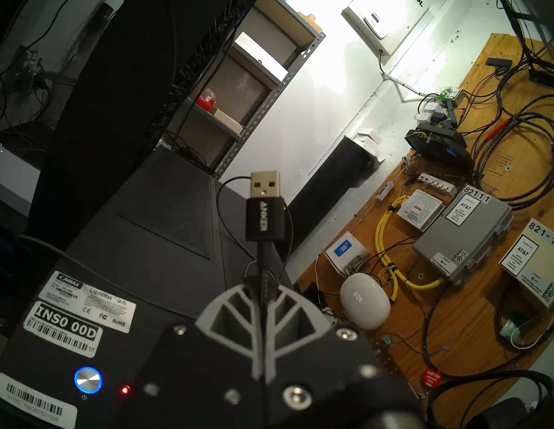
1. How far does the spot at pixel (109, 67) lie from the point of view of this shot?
approximately 0.30 meters
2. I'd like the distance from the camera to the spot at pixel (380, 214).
approximately 1.40 meters
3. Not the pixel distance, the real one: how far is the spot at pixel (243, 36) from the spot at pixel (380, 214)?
approximately 1.28 meters
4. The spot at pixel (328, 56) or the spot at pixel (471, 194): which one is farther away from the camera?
the spot at pixel (328, 56)
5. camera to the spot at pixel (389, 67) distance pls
approximately 1.69 meters
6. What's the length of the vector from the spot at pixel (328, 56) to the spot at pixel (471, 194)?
approximately 1.31 meters
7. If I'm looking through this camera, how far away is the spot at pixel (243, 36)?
approximately 1.16 meters
